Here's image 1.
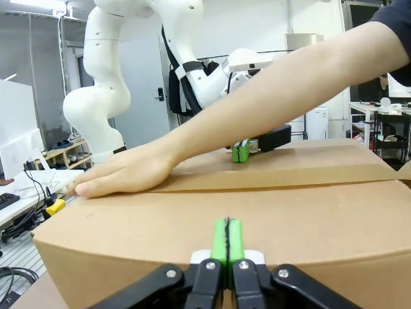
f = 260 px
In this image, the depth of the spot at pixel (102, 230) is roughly 19.5 centimetres.
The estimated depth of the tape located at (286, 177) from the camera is 25.9 centimetres.
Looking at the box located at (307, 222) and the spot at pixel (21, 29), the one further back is the spot at pixel (21, 29).
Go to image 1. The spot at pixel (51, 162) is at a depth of 272.0 centimetres.
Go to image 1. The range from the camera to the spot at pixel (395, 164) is 226.2 centimetres.
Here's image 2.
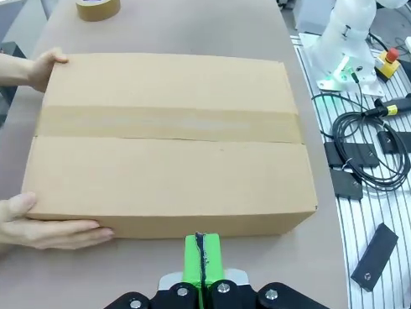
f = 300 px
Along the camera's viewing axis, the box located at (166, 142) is 37.8 centimetres out.
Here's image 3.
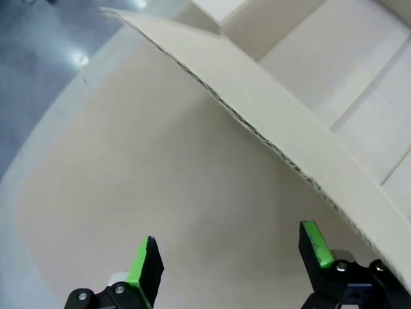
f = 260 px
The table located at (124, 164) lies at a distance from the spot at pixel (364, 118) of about 32.7 centimetres.
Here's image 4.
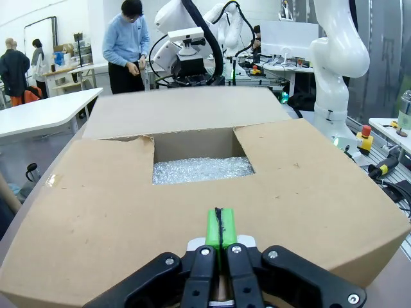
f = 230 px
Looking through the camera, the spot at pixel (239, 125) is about 34.6 centimetres away.
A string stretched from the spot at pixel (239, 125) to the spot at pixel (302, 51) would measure 202.2 centimetres.
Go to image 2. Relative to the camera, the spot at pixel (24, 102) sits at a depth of 51.9 centimetres.
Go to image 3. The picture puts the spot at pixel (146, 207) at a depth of 33.8 centimetres.
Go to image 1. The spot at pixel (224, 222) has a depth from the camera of 14.2 centimetres.
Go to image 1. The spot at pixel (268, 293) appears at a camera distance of 9.3 centimetres.
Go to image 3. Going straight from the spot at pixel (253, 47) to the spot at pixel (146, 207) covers 24.5 centimetres.
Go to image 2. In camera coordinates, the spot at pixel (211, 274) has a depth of 11.6 centimetres.
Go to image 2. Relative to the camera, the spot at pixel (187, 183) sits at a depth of 35.3 centimetres.
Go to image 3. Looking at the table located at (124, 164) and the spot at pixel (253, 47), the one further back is the table located at (124, 164).
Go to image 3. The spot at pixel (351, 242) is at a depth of 26.6 centimetres.
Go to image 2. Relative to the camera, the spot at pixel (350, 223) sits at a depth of 60.9 centimetres.
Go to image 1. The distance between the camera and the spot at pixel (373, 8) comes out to 305.3 centimetres.
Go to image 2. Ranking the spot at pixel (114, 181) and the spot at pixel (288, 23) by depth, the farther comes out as the spot at pixel (288, 23).
